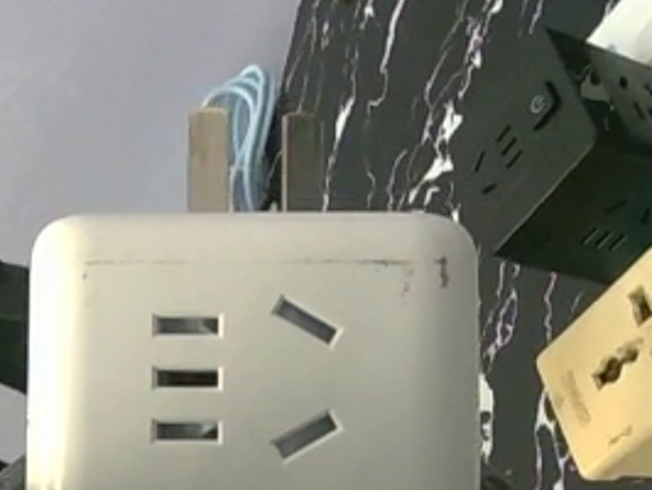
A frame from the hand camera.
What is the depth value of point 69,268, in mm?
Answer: Close to 116 mm.
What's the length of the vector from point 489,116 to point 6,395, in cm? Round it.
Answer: 52 cm or so.
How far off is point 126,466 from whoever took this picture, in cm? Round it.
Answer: It's about 11 cm away.
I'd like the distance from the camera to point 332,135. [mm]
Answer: Approximately 647 mm.
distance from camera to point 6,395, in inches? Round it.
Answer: Its depth is about 29 in.
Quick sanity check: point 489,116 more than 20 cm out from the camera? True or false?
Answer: True.
